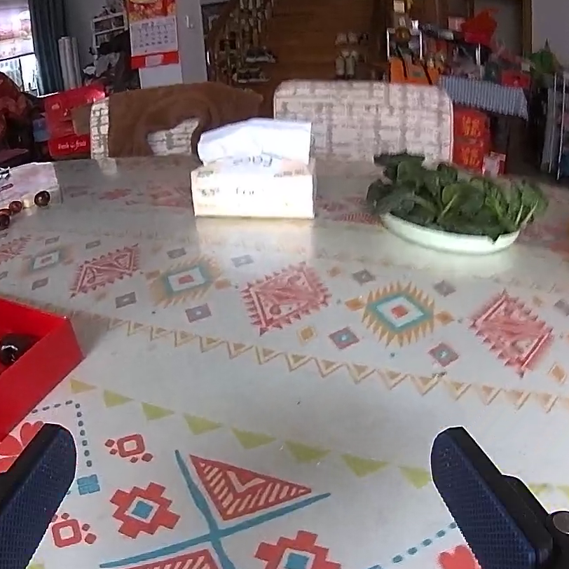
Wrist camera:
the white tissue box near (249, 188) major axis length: 0.14 m
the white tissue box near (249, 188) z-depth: 0.47 m
